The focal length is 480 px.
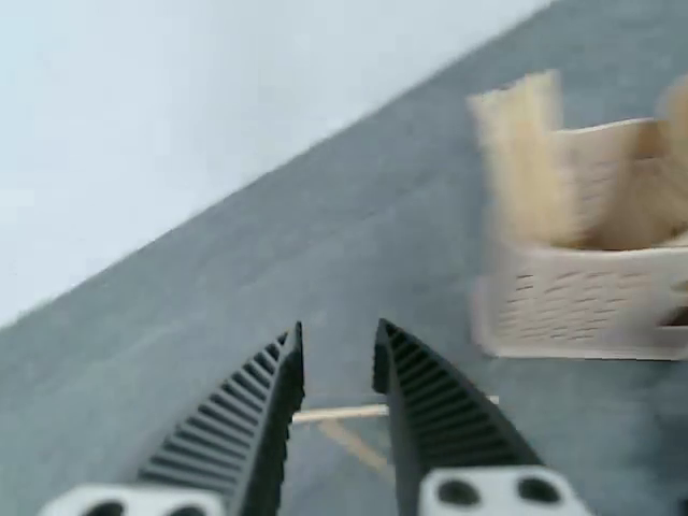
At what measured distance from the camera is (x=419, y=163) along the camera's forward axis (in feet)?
1.487

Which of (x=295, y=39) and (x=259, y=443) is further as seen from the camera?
(x=295, y=39)

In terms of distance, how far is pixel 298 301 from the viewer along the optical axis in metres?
0.404

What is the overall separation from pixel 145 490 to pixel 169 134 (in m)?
0.357

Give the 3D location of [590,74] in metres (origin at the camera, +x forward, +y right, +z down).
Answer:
(0.474, 0.241, -0.179)

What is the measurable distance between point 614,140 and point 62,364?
435mm

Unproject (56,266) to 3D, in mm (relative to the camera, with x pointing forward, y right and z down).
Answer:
(422, -248, 6)

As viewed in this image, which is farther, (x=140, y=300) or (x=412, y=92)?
(x=412, y=92)

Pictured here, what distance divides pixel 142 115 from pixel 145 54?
0.048 meters

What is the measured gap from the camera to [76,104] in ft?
1.086

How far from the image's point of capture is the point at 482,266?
0.394m

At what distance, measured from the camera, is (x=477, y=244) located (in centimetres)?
40.3

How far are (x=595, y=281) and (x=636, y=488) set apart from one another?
0.536 ft

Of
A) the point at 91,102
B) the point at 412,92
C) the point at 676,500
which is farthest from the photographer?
the point at 412,92

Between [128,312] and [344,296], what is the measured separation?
0.629ft

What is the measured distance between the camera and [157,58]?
337mm

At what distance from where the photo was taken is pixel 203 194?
1.479 ft

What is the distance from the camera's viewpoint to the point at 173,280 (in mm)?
436

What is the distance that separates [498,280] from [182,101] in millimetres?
265

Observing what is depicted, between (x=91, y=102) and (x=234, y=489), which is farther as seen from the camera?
(x=91, y=102)

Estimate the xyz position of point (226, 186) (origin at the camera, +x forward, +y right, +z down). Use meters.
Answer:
(0.459, -0.110, -0.069)

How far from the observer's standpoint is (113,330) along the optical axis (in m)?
0.420

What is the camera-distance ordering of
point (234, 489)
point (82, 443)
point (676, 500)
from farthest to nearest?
point (82, 443) > point (676, 500) > point (234, 489)
